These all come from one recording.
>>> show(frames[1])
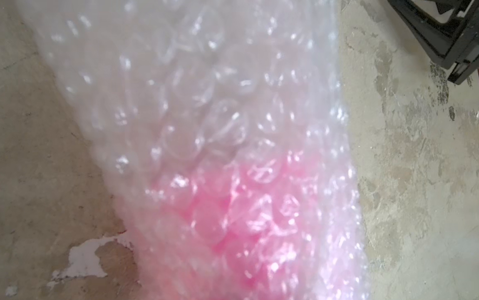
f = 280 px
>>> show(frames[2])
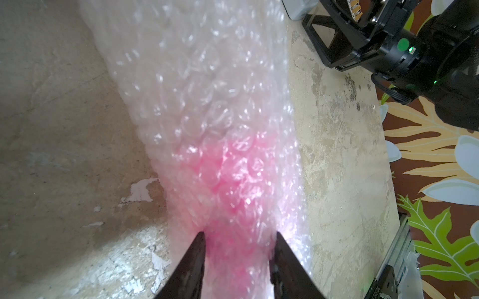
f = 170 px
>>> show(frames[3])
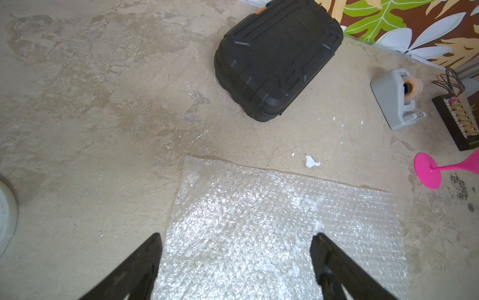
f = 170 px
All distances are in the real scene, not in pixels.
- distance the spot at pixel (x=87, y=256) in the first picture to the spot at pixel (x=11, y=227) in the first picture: 3.0 cm
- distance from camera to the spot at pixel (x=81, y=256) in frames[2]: 10.7 cm
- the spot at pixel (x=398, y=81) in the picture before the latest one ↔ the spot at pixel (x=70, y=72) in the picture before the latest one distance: 37.9 cm
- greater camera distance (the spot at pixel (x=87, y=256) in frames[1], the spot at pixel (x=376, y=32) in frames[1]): the spot at pixel (x=376, y=32) in frames[1]
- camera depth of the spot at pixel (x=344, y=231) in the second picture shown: 29.6 cm
